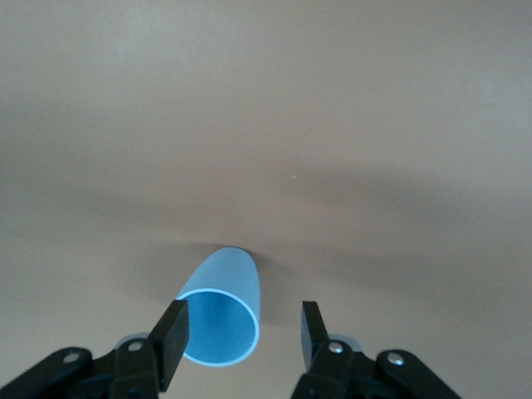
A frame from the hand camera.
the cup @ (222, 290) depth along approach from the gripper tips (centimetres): 9
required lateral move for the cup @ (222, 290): left
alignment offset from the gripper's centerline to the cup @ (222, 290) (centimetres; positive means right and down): (-2, 2)
